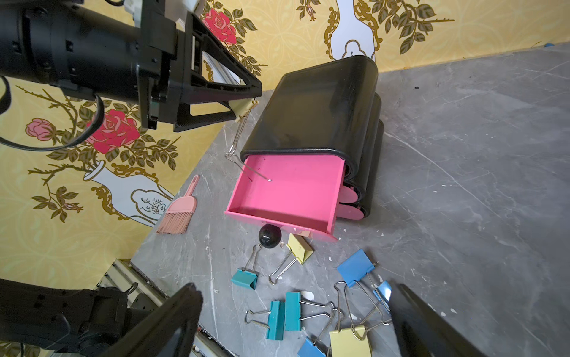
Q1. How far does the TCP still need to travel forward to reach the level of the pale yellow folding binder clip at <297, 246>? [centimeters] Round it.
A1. Around 22 cm

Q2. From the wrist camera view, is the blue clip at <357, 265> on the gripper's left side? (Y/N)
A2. N

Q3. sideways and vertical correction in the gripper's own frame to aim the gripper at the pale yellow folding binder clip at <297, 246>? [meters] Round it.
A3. Right: 0.01 m, down: 0.18 m

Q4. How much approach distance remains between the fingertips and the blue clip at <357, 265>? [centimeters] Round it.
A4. Around 16 cm

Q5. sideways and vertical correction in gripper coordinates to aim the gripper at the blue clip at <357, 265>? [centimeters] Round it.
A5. Right: 10 cm, down: 17 cm

